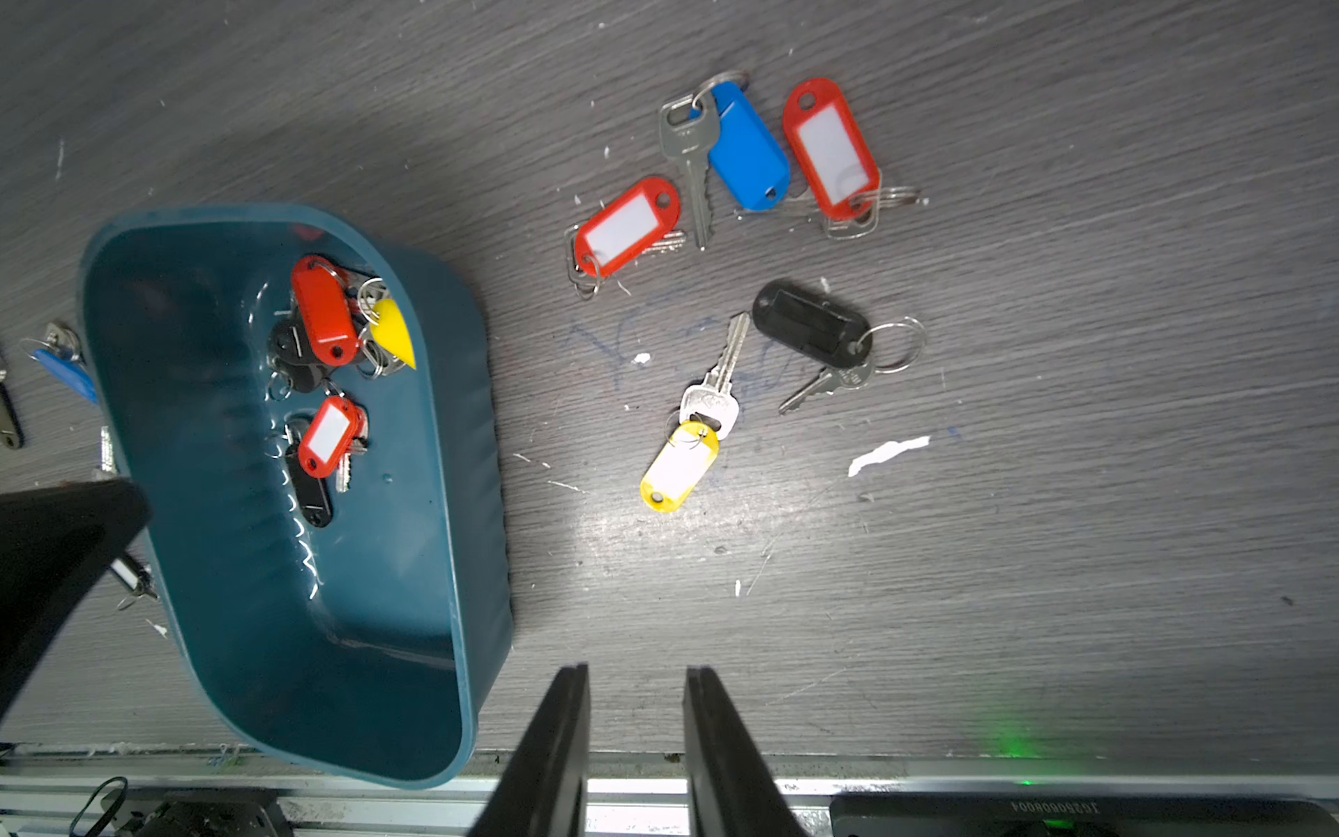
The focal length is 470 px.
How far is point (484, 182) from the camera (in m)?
0.210
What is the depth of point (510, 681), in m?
0.288
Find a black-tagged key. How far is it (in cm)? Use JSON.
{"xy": [797, 318], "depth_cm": 18.9}
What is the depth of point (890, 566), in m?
0.212
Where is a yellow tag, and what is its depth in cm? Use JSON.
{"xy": [690, 451], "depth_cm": 21.4}
